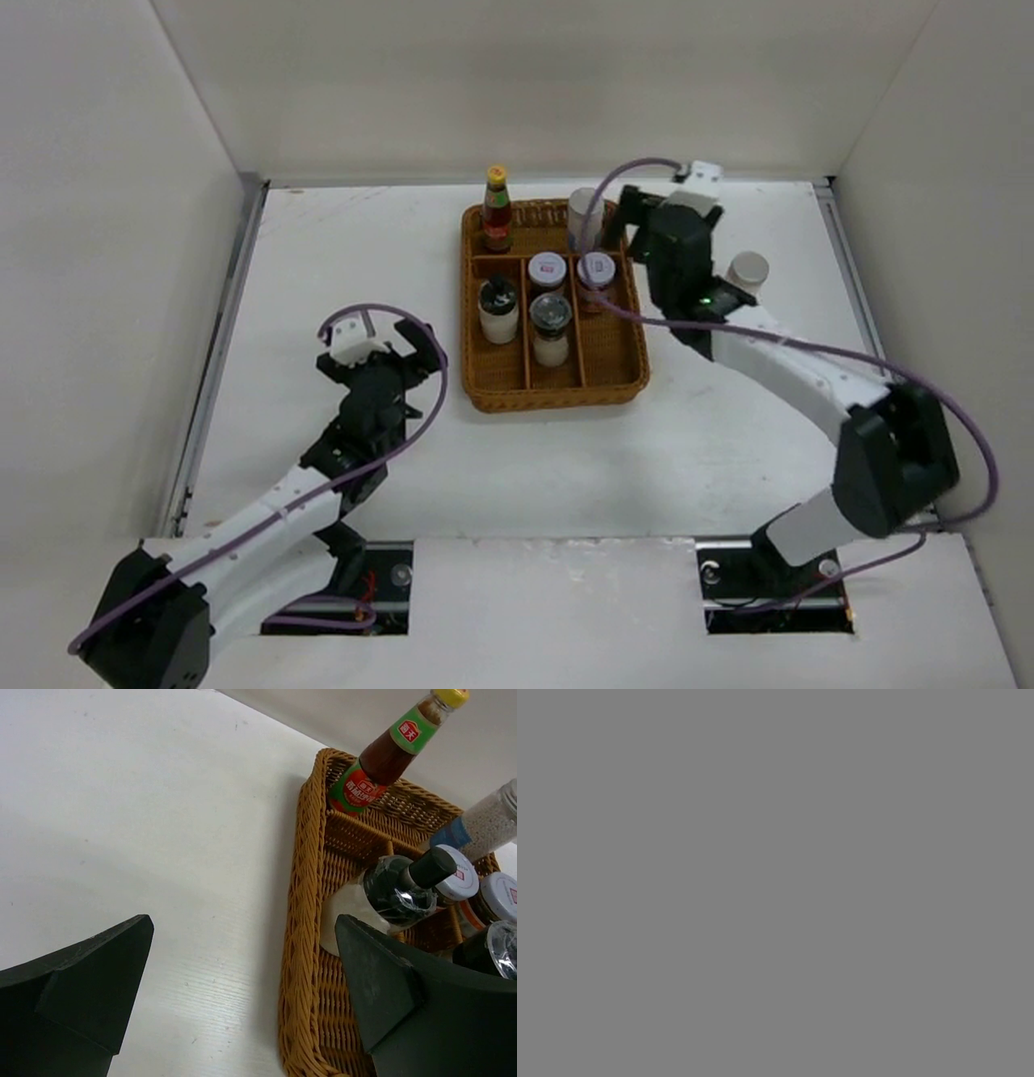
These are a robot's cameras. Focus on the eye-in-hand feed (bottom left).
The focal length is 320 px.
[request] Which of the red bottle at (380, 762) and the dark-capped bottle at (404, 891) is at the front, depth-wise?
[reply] the dark-capped bottle
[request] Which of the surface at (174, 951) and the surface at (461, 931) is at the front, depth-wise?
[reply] the surface at (174, 951)
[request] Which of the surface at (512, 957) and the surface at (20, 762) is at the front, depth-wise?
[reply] the surface at (512, 957)
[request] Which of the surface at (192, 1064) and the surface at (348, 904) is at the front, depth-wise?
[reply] the surface at (192, 1064)
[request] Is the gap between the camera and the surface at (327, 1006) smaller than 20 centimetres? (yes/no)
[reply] no
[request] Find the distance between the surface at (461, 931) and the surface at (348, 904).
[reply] 17.3 centimetres
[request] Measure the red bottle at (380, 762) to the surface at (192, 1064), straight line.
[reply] 35.3 centimetres
